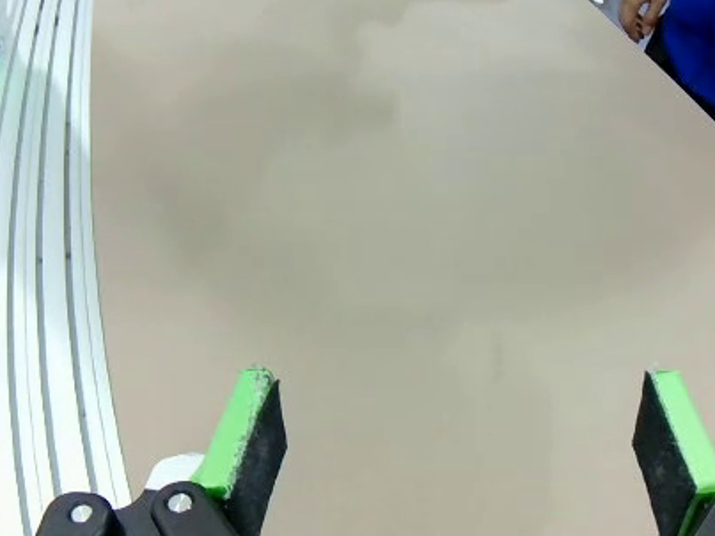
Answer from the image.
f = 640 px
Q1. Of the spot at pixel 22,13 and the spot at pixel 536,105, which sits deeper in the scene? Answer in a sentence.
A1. Of the spot at pixel 22,13 and the spot at pixel 536,105, the one with the larger depth is the spot at pixel 22,13.

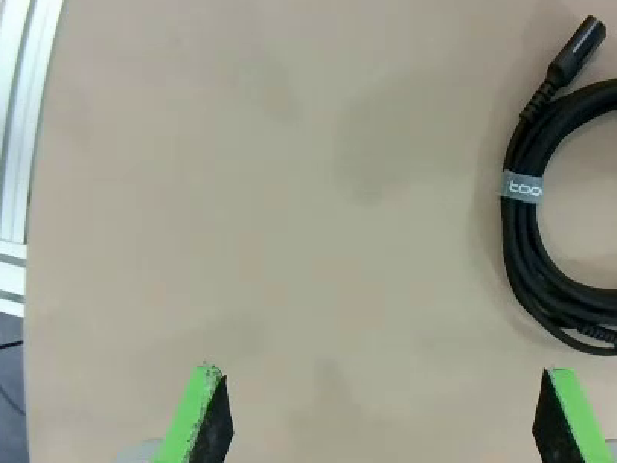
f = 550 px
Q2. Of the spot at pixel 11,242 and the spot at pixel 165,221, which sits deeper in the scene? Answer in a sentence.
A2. Of the spot at pixel 11,242 and the spot at pixel 165,221, the one with the larger depth is the spot at pixel 11,242.

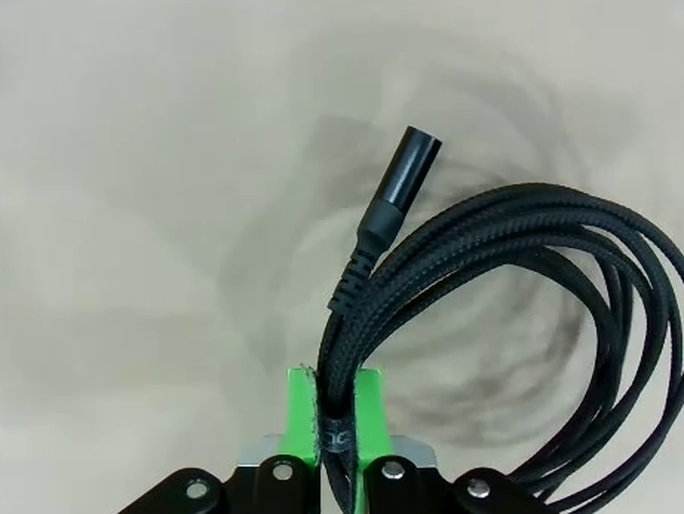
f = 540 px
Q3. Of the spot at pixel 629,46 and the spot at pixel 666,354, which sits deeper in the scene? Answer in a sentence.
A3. Of the spot at pixel 629,46 and the spot at pixel 666,354, the one with the larger depth is the spot at pixel 666,354.

